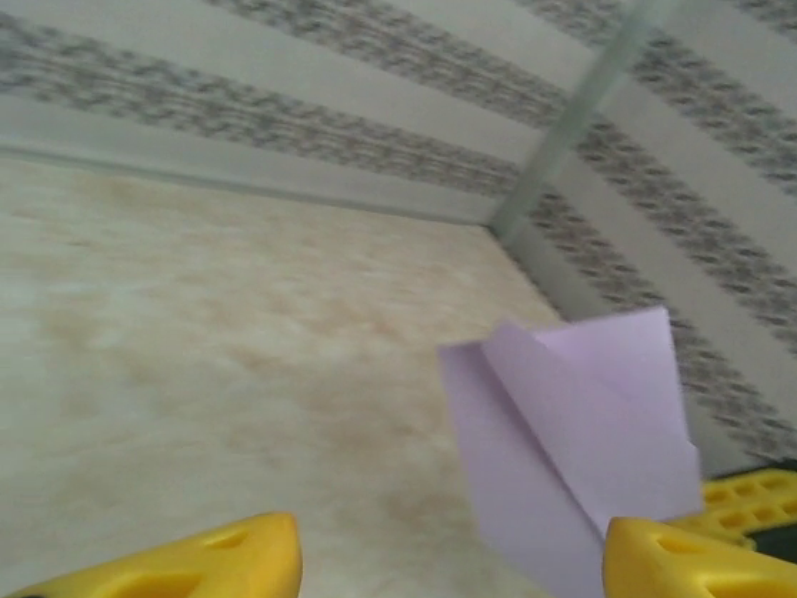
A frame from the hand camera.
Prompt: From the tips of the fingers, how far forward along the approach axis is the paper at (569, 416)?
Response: Roughly 11.8 cm

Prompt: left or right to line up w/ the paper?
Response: Right

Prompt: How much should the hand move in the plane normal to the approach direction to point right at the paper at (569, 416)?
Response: 4.6 cm right, then 5.4 cm down

